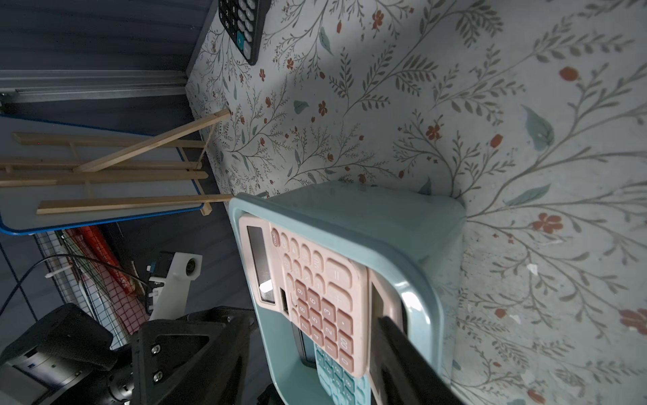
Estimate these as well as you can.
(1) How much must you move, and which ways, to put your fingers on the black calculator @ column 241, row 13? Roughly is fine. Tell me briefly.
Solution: Move 11 centimeters left, 16 centimeters up and 34 centimeters forward.
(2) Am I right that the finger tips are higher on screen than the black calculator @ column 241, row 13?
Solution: No.
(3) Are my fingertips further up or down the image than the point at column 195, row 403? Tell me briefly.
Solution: The fingertips are further up in the image.
